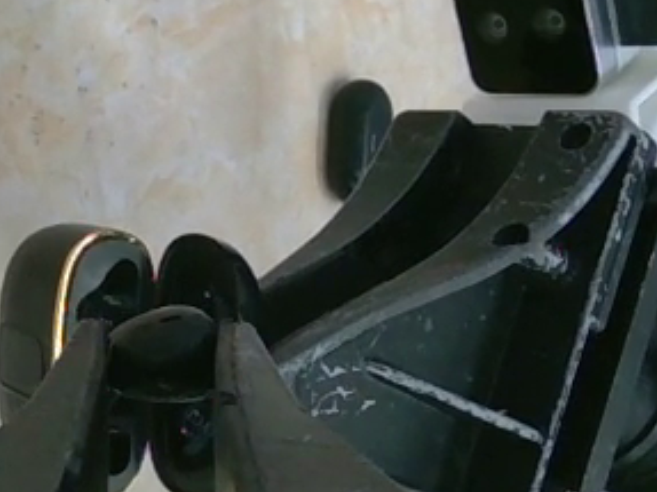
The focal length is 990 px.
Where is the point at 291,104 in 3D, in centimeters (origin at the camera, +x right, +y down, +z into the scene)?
(-2.0, -7.2, 50.1)

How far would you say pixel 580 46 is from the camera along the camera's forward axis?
0.898ft

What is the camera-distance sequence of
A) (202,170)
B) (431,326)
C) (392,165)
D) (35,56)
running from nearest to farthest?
1. (431,326)
2. (392,165)
3. (35,56)
4. (202,170)

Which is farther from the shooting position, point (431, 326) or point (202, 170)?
point (202, 170)

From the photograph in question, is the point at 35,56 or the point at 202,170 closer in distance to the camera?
the point at 35,56

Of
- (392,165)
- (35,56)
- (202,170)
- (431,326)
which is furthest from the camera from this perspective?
(202,170)

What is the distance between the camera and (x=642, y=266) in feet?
0.808

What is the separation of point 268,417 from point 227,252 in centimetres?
9.1

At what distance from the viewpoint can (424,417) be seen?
22.0 centimetres

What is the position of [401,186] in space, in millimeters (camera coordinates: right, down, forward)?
(18, -15, 261)

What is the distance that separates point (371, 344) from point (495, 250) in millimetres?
37

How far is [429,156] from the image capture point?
265 mm

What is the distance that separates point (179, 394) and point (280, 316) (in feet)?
0.261

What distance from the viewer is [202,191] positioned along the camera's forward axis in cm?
44.8

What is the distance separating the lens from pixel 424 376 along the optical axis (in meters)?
0.220

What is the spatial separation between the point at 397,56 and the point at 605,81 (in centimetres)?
31.9

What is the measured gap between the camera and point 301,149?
0.511 m

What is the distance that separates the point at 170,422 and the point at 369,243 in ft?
0.359

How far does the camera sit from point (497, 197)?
23.9 cm

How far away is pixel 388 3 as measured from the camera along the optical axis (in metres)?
0.576

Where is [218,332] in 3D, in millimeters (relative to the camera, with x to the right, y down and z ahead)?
(-17, 13, 148)

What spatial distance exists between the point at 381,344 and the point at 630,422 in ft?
0.311
